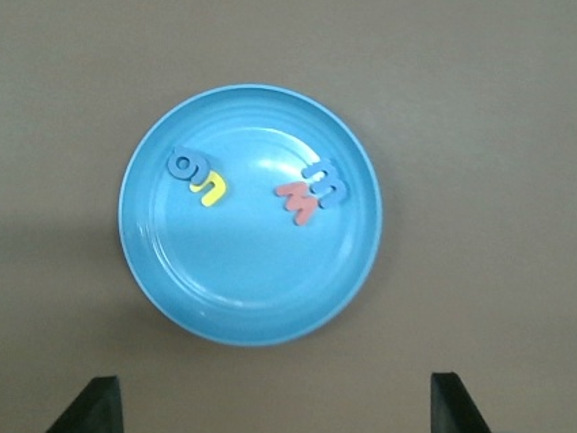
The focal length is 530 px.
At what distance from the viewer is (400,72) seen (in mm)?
408

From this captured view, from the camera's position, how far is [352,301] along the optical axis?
423 mm

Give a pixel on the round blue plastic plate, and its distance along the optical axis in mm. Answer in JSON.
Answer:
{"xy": [249, 310], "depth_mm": 413}

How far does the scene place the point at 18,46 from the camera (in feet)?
1.331

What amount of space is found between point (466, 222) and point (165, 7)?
0.961 feet

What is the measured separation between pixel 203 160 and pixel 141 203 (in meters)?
0.057

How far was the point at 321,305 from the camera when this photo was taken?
40.4 cm

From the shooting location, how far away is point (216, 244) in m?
0.414

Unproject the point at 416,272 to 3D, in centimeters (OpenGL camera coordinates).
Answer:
(10.3, -4.5, -42.1)

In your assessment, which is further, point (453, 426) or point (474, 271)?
point (474, 271)

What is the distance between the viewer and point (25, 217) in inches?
16.39

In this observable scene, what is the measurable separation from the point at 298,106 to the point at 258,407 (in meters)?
0.242

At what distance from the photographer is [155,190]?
0.407 m

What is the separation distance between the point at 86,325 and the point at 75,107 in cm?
17.1

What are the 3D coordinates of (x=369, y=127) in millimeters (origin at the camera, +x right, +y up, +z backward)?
(64, 71, -412)

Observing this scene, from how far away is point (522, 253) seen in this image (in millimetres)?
420
